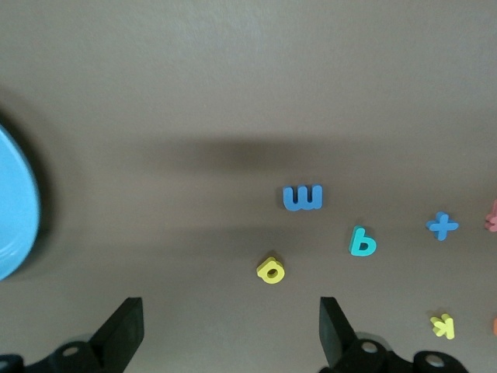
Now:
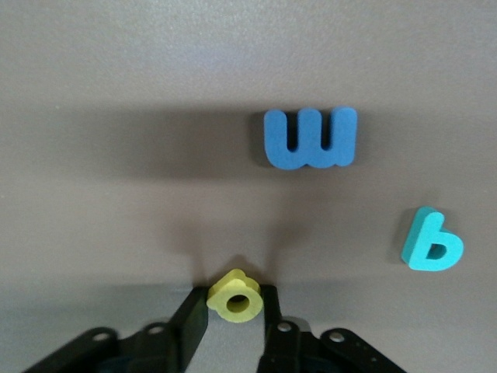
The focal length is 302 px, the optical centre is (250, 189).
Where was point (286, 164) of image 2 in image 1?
[292, 208]
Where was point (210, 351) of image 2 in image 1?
[255, 301]
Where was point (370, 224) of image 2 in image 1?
[332, 233]
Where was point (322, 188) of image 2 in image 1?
[309, 217]
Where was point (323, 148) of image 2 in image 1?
[308, 201]
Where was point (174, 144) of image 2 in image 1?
[244, 200]
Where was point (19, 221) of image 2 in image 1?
[171, 235]
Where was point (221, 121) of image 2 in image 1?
[265, 190]
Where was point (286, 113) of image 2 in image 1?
[292, 187]
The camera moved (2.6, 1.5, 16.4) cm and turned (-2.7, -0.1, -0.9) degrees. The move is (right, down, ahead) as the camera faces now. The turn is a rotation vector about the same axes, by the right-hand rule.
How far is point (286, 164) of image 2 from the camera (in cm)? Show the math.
Match in image 1: (292, 208)
Lens distortion: small
With the camera's turn undone = (292, 208) rotated by (2.7, 0.1, 0.9) degrees = (292, 194)
Disparity in y = 194 - 164 = 30 px
Pixels from centre = 194 - 189 = 5 px
Depth = (focal length * move down - pixels from centre * move ahead) / disparity = (302 * 1.5 - 5 * 16.4) / 30 = (453 - 82) / 30 = 371 / 30 = 12.4 cm
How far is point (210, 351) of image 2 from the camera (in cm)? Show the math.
Match in image 1: (255, 301)
Lens distortion: small
With the camera's turn undone = (255, 301) rotated by (2.7, 0.1, 0.9) degrees = (254, 285)
Disparity in y = 285 - 351 = -66 px
Pixels from centre = 285 - 189 = 96 px
Depth = (focal length * move down - pixels from centre * move ahead) / disparity = (302 * 1.5 - 96 * 16.4) / (-66) = (453 - 1574.4) / (-66) = -1121.4 / (-66) = 17.0 cm
